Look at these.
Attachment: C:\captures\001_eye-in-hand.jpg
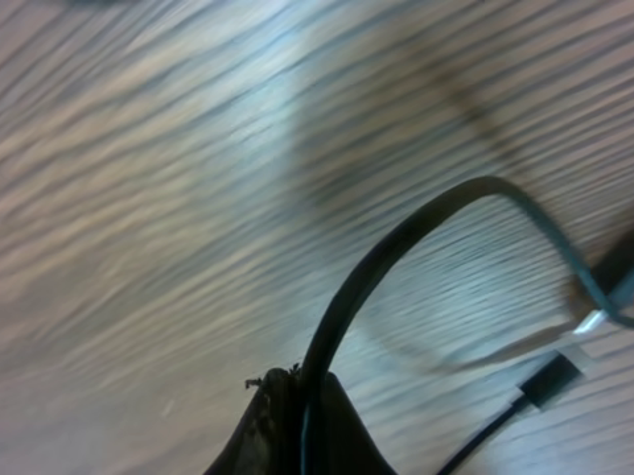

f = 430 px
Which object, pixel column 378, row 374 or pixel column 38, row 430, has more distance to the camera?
pixel column 38, row 430
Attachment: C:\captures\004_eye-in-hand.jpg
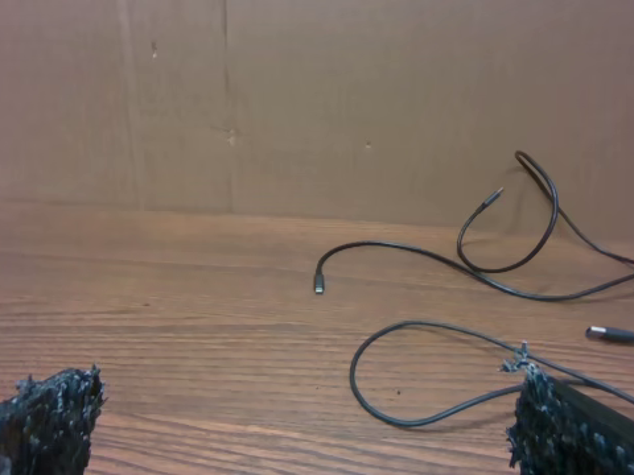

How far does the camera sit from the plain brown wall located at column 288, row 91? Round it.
57 centimeters
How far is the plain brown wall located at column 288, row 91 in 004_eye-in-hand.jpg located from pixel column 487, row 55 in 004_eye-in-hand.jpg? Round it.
25 centimeters
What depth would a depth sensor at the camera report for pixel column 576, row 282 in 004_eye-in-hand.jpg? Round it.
49 centimeters
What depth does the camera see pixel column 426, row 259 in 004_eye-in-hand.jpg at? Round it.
53 centimeters
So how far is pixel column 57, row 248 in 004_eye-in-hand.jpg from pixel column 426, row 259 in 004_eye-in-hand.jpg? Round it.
46 centimeters
